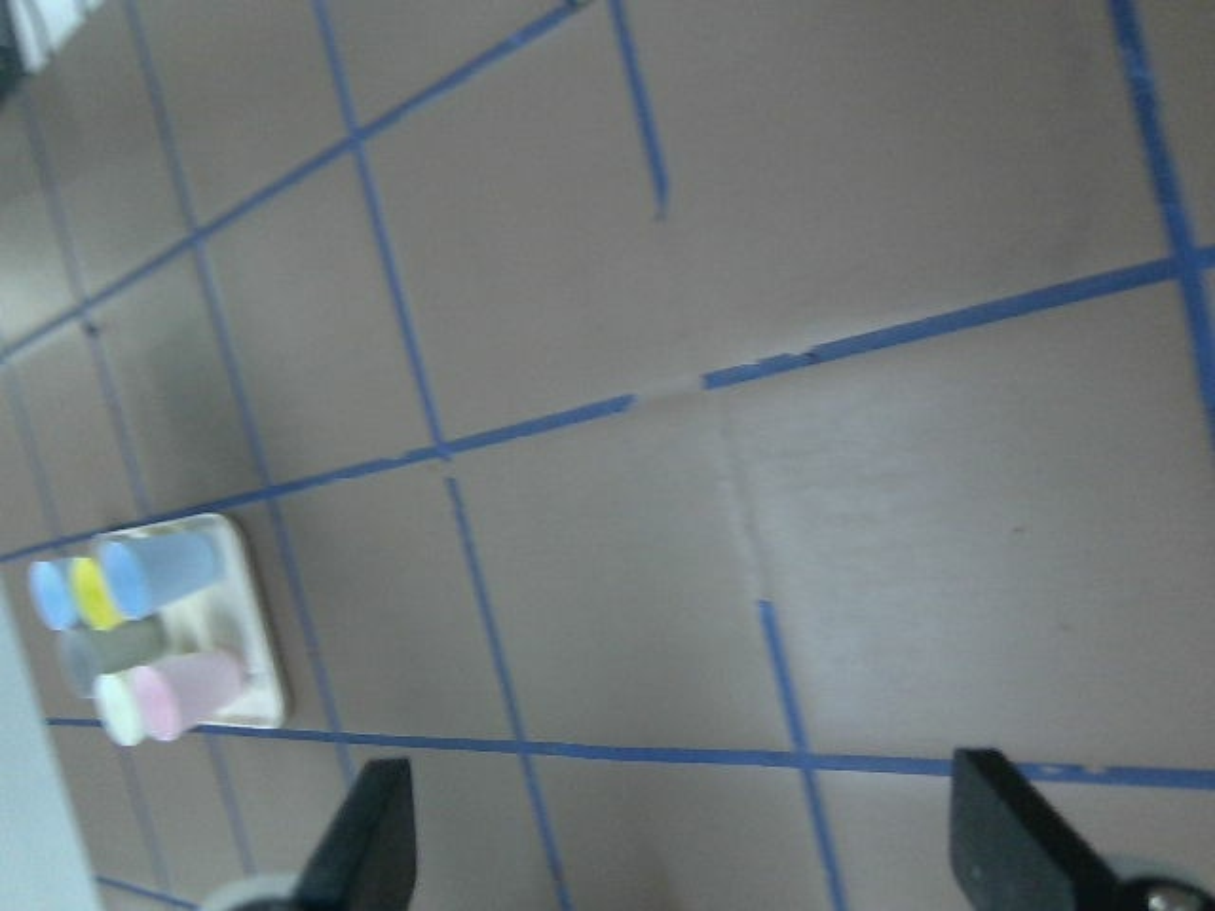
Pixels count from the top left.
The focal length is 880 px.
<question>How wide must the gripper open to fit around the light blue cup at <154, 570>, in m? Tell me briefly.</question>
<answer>To fit around the light blue cup at <154, 570>, the fingers should spread 0.059 m.</answer>
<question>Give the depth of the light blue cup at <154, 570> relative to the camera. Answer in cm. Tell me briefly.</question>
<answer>The distance between the lens and the light blue cup at <154, 570> is 75.2 cm.</answer>
